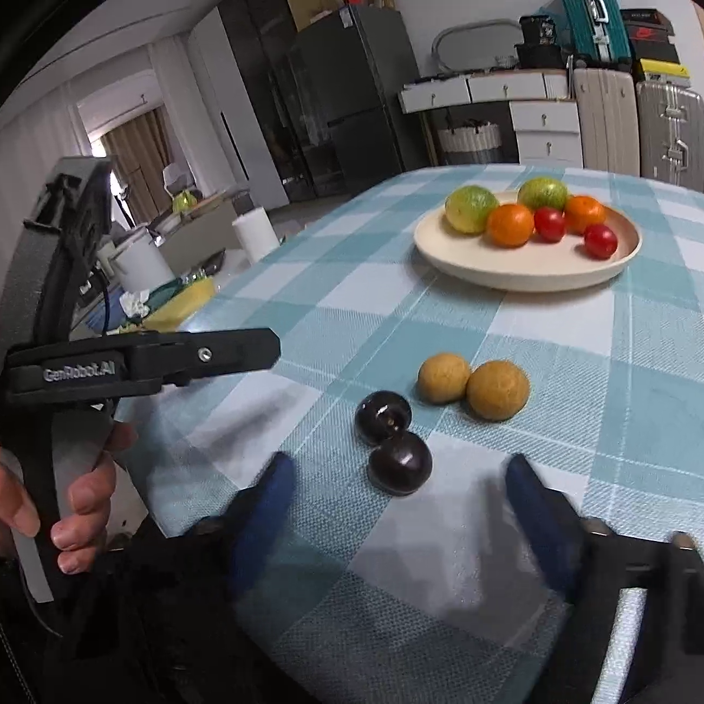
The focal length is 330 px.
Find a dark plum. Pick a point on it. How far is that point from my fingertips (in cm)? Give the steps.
Where the fingertips would meet: at (401, 466), depth ≈ 12.9 cm
Dark plum: at (399, 465), depth ≈ 12.6 cm
Ahead = object depth − fingertip depth = 12.6 − 12.9 = -0.3 cm
Right of the fingertips ≈ -0.1 cm
Down from the fingertips ≈ -0.2 cm
Total distance = √(ahead² + right² + down²) = √((-0.3)² + (-0.1)² + (-0.2)²) = 0.4 cm
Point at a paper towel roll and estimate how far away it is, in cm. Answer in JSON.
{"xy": [252, 228], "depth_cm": 56.6}
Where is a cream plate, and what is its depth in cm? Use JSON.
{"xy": [529, 262], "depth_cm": 24.0}
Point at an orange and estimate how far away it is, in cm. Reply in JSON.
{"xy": [508, 226], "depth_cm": 24.1}
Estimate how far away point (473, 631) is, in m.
0.091
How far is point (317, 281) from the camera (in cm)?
31.2
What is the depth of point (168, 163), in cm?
300.5
